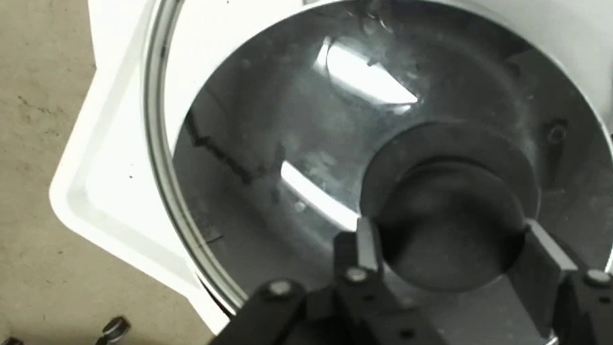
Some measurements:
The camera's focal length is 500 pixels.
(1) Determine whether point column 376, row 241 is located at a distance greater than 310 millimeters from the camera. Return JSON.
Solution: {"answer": false}
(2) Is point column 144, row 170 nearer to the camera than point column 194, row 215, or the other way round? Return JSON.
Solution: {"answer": "point column 194, row 215"}
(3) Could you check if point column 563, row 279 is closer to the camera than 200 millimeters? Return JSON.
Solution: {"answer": true}
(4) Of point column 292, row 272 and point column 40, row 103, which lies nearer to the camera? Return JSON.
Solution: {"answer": "point column 292, row 272"}
